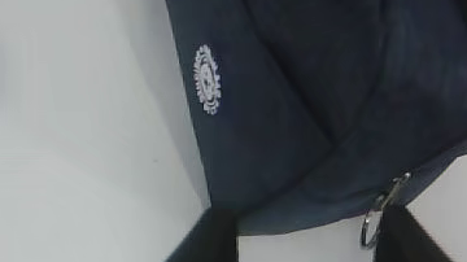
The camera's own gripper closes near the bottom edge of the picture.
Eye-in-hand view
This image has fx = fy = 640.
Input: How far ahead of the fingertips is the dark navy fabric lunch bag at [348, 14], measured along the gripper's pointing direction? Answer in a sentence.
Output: Along where the gripper points, the separation between its tips and the dark navy fabric lunch bag at [348, 14] is 11 centimeters.
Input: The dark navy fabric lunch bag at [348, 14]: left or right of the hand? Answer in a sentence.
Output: The dark navy fabric lunch bag at [348, 14] lies to the gripper's right.
